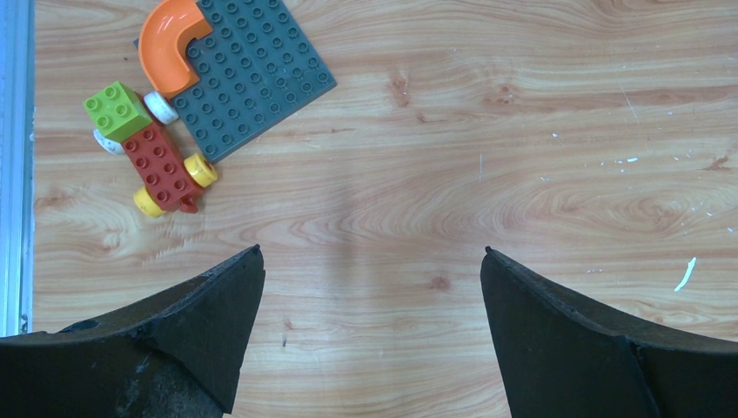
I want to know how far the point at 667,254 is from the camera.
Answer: 317 millimetres
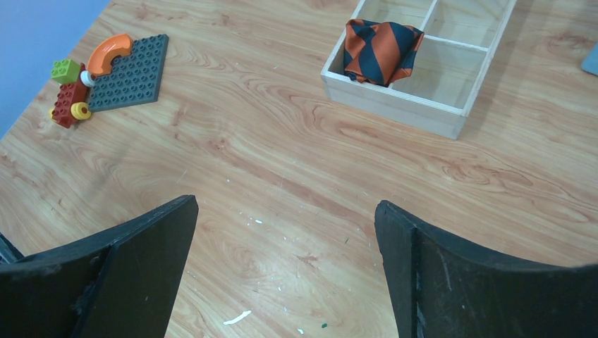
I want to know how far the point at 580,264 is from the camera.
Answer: 278 millimetres
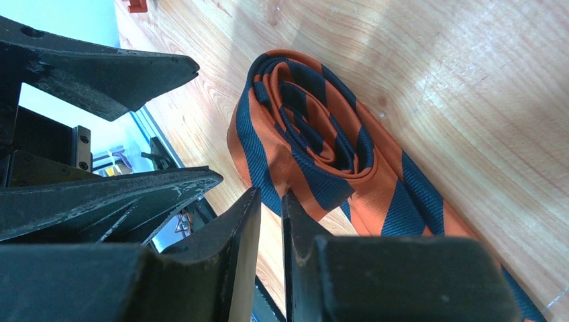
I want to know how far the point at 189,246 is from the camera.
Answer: 77 millimetres
